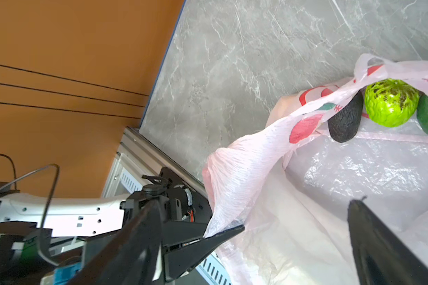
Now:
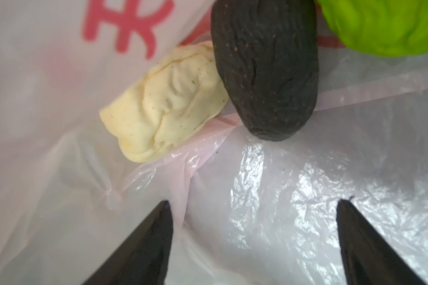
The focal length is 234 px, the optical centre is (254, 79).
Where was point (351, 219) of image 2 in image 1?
on the gripper
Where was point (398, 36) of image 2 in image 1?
[382, 121]
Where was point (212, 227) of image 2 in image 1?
[298, 172]
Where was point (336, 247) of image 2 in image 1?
[350, 187]
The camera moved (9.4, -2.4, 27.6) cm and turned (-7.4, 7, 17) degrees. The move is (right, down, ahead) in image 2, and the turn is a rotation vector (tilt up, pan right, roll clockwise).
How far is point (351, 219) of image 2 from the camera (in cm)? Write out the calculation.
Match in image 1: it moves with the camera, so can't triangulate
Depth by eye ~ 8.0 cm
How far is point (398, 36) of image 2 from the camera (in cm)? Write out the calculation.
Match in image 1: (382, 121)
Lens distortion: small
With the camera's turn undone = (382, 121) rotated by (7.4, -7, -17) degrees = (349, 57)
Disparity in x = 349 - 398 = -49 px
Pixels from centre = 349 - 254 = 95 px
Depth = (focal length * move right - pixels from centre * move ahead) / disparity = (234 * 9.4 - 95 * 27.6) / (-49) = (2199.6 - 2622) / (-49) = -422.4 / (-49) = 8.6 cm
